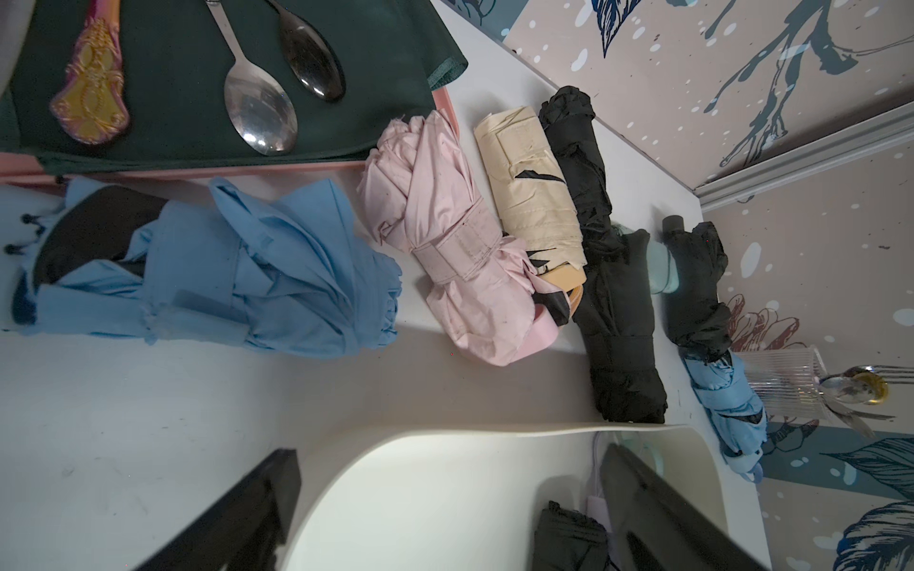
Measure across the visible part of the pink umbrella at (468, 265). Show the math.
True size ≈ 17.4 cm
Edge pixels: (381, 135), (529, 355)
Apparent size = √((529 − 381)² + (355 − 135)²) = 265 px
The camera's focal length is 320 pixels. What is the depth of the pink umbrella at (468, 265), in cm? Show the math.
Depth = focal length × true size ÷ apparent size = 320 × 17.4 ÷ 265 = 21.0 cm
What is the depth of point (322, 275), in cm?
14.7
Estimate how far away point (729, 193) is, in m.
0.66
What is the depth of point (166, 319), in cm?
12.4
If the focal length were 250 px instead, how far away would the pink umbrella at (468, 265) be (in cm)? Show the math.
Depth = focal length × true size ÷ apparent size = 250 × 17.4 ÷ 265 = 16.4 cm
